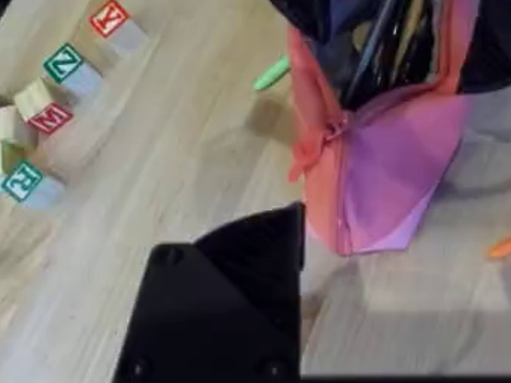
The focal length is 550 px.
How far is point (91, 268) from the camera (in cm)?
43.6
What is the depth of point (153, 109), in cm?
46.9
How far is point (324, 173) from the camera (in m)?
0.335
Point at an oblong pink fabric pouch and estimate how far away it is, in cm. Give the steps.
Position in the image: (374, 155)
Edge pixels: (297, 120), (465, 118)
Apparent size = sqrt((465 - 297)^2 + (120 - 118)^2) = 168 px
Real size ≈ 10.8 cm
Depth = focal length * real size / apparent size = 550 * 10.8 / 168 = 35.4 cm
